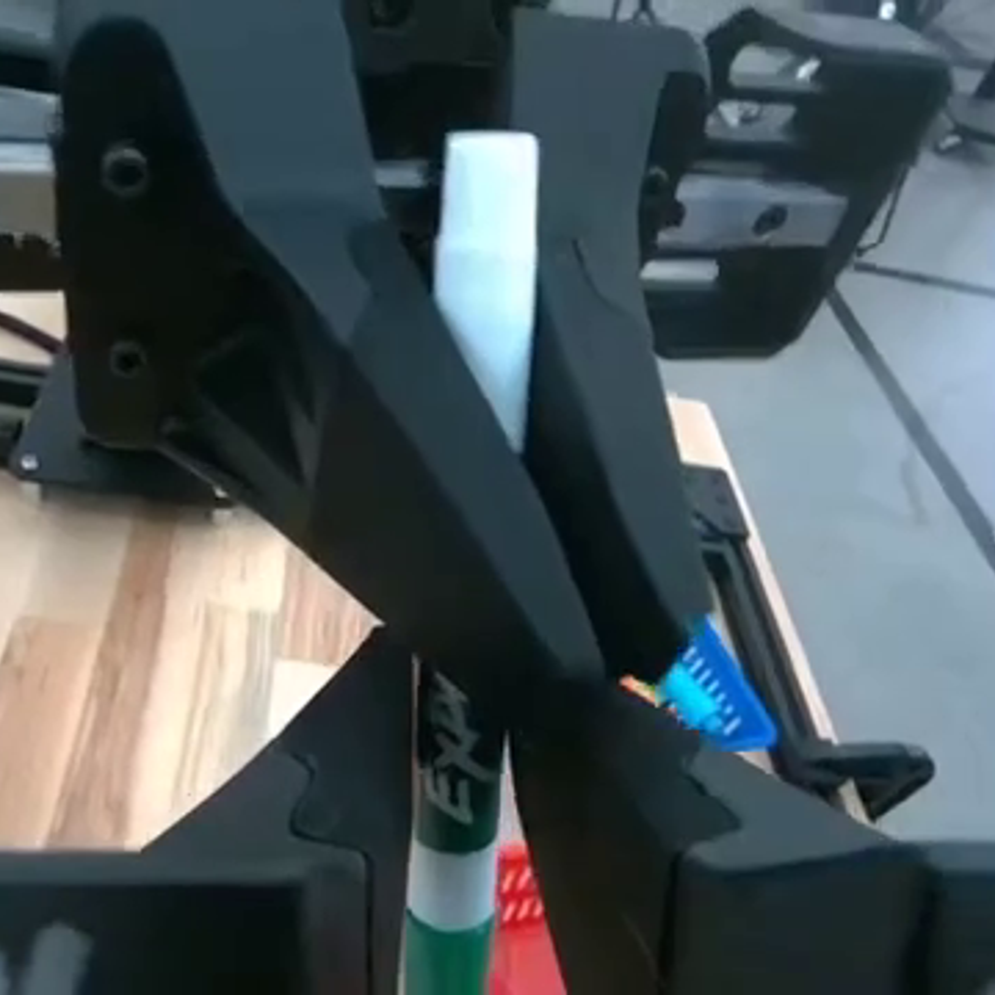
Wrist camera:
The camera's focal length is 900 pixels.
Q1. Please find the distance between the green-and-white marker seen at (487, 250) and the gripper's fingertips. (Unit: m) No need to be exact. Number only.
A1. 0.05

